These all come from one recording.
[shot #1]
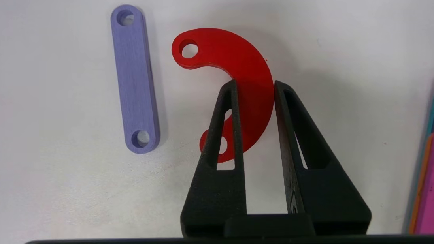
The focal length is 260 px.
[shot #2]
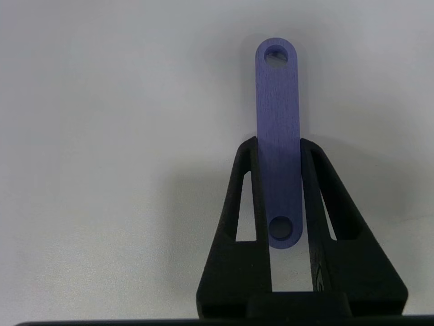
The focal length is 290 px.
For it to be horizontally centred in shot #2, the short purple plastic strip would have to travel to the left.
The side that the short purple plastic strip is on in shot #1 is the left.
